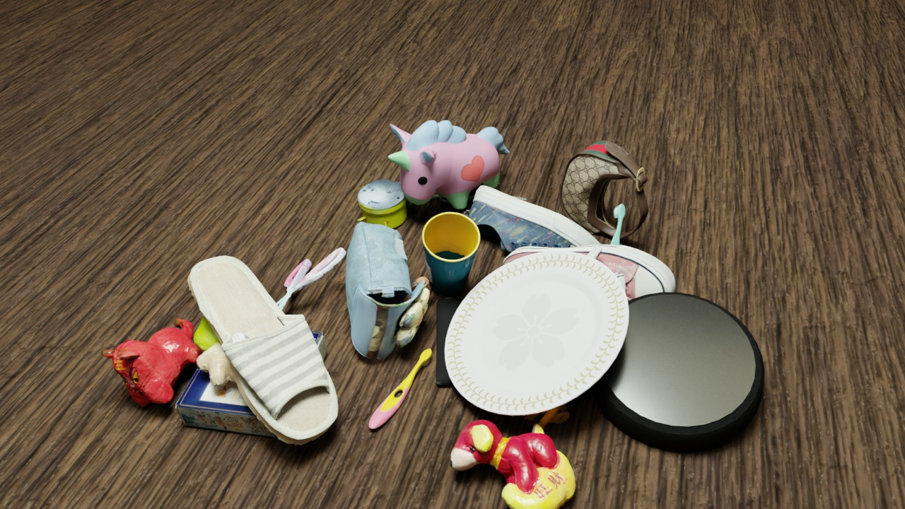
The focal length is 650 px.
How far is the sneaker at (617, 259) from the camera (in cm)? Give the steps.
Edge pixels: (520, 247), (675, 291)
Physical size across the view ~ 22.1 cm
Size in the image = sqrt((675 - 520)**2 + (291 - 247)**2) = 161 px
Distance from the camera = focal length * physical size / size in the image = 650 * 22.1 / 161 = 89.2 cm
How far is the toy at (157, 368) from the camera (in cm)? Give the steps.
Edge pixels: (104, 356), (189, 321)
Physical size across the view ~ 11.9 cm
Size in the image = sqrt((189 - 104)**2 + (356 - 321)**2) = 92 px
Distance from the camera = focal length * physical size / size in the image = 650 * 11.9 / 92 = 84.1 cm
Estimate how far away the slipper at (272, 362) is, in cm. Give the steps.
Edge pixels: (188, 282), (337, 417)
Physical size across the view ~ 24.4 cm
Size in the image = sqrt((337 - 188)**2 + (417 - 282)**2) = 201 px
Distance from the camera = focal length * physical size / size in the image = 650 * 24.4 / 201 = 78.9 cm
